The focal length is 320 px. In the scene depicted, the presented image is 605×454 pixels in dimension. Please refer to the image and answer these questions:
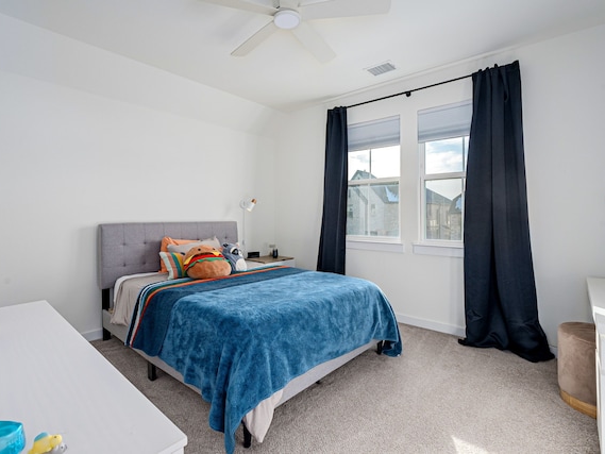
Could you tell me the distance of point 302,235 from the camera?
4554 millimetres

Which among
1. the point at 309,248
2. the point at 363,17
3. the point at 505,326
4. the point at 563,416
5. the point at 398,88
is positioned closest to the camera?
the point at 563,416

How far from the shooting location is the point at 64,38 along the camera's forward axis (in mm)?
2522

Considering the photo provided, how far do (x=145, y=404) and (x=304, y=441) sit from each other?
1.27 m

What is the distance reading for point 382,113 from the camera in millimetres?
3757

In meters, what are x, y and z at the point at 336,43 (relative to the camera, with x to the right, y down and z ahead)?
(0.29, -1.58, 2.74)

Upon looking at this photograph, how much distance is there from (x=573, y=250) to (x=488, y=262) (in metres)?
0.62

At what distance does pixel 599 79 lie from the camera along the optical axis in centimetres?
263

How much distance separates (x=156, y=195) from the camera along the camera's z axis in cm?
348

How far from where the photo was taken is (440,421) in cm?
193

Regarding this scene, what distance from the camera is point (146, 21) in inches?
92.3

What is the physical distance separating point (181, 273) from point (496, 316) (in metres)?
2.92

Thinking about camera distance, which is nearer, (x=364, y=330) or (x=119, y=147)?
(x=364, y=330)

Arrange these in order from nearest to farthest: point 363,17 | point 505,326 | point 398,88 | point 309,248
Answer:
point 363,17
point 505,326
point 398,88
point 309,248

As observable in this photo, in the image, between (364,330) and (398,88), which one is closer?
(364,330)

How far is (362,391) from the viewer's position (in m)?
2.24

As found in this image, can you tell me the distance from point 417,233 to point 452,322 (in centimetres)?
98

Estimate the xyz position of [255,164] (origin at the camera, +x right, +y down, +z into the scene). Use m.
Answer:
(-0.69, -0.92, 4.62)

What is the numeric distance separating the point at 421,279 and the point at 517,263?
0.90m

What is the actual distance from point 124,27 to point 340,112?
2452mm

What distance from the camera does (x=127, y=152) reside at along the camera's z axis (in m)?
3.24

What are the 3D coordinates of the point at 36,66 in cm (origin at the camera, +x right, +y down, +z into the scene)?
(-225, -136, 258)

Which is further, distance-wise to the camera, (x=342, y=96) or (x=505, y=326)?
(x=342, y=96)
